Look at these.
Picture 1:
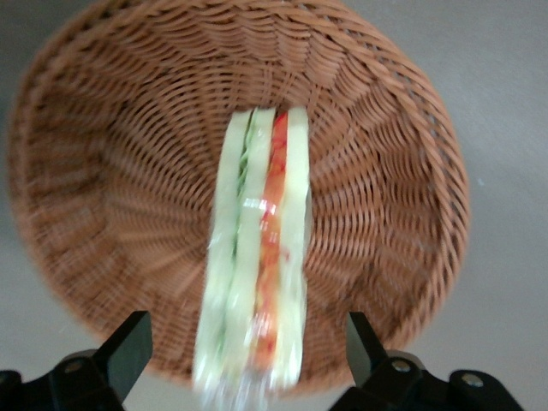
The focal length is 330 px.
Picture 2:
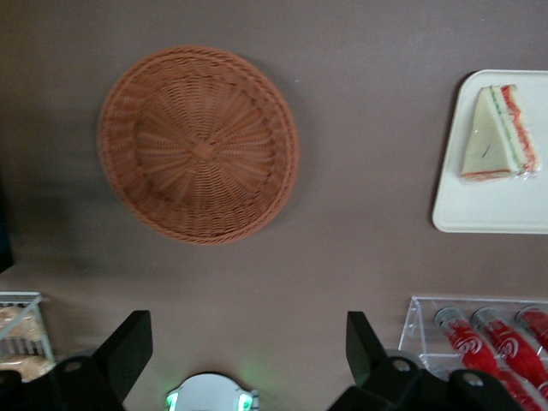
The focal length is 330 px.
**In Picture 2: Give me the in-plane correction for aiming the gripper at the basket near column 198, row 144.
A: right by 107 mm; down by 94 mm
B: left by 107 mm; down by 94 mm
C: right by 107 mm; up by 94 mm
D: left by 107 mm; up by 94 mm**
D: left by 107 mm; up by 94 mm

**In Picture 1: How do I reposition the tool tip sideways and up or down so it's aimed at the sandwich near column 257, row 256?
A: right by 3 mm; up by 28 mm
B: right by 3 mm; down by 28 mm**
A: right by 3 mm; up by 28 mm

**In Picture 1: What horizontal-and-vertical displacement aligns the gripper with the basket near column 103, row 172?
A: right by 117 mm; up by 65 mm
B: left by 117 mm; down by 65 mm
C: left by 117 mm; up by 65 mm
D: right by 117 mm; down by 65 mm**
C: left by 117 mm; up by 65 mm

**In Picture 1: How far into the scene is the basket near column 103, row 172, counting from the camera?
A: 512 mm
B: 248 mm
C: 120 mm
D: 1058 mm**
B: 248 mm

